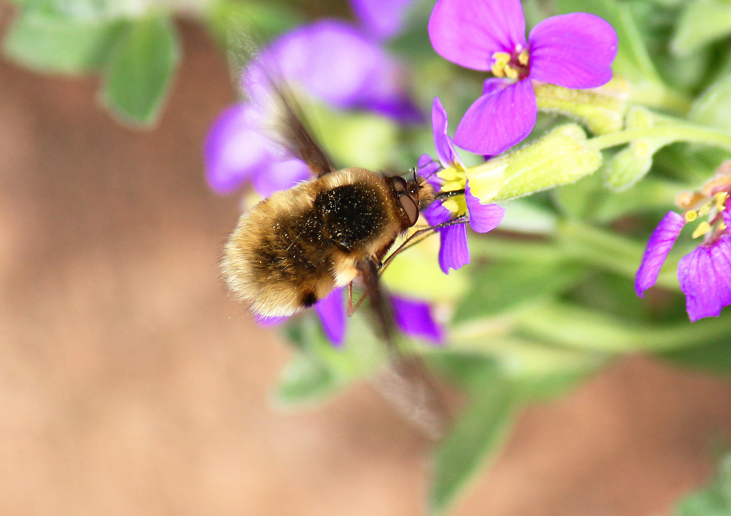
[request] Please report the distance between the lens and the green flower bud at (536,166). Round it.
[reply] That's 6 cm.
